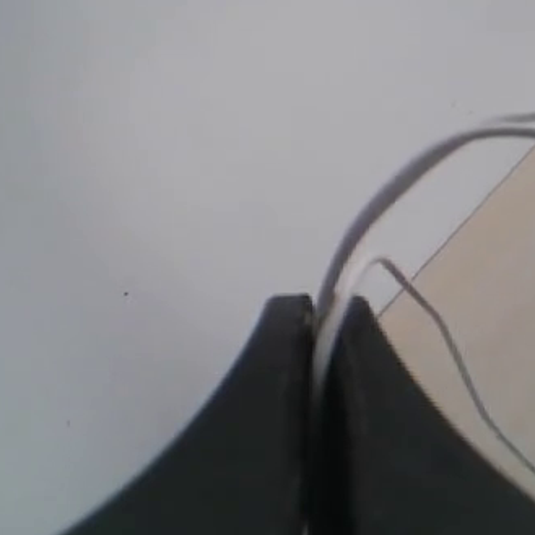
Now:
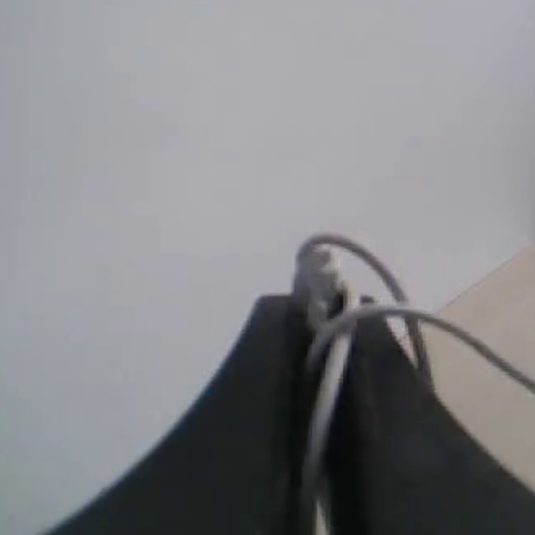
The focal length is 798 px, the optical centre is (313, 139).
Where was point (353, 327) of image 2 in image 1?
on the gripper
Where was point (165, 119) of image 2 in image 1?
[271, 1]
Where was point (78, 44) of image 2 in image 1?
out of view
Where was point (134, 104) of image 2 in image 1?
out of view
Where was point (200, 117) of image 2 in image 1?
out of view
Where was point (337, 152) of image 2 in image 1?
out of view
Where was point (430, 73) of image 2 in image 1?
out of view
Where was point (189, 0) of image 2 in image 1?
out of view
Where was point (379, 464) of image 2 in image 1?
on the gripper
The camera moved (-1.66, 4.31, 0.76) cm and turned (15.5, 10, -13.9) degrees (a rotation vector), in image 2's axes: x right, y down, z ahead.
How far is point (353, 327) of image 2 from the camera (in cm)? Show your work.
Match in image 1: it moves with the camera, so can't triangulate
Depth ≈ 10.3 cm
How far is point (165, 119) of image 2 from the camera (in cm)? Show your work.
Match in image 1: (271, 1)
Lens distortion: small
Corrected for the turn = (271, 1) rotated by (-15.5, -10, 13.9) degrees = (139, 193)
Shift in y = 193 - 119 = 74 px
Pixels from centre = 193 - 139 = 54 px
Depth = (focal length × move down - pixels from centre × move ahead) / shift = (798 × 4.31 - 54 × 0.76) / 74 = (3439.38 - 41.04) / 74 = 3398.34 / 74 = 45.9 cm
